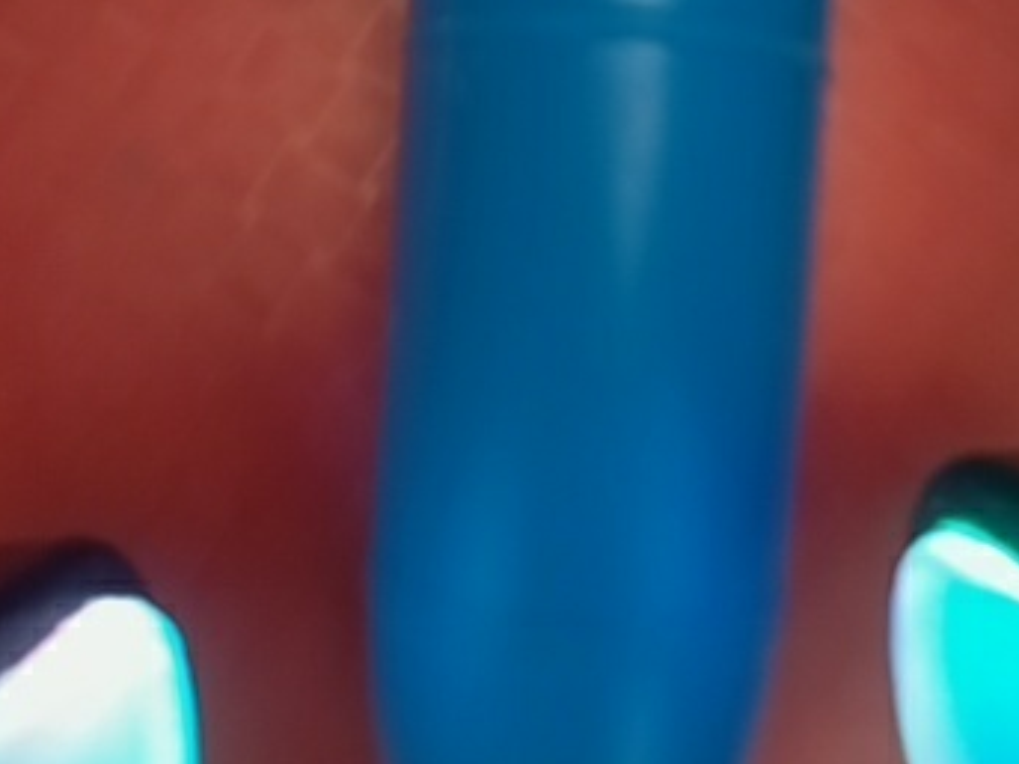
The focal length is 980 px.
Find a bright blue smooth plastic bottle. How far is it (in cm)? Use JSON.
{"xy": [619, 16], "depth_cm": 6.7}
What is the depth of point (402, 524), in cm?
7.4
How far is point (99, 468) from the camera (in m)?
0.093
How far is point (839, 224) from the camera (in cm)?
9.6
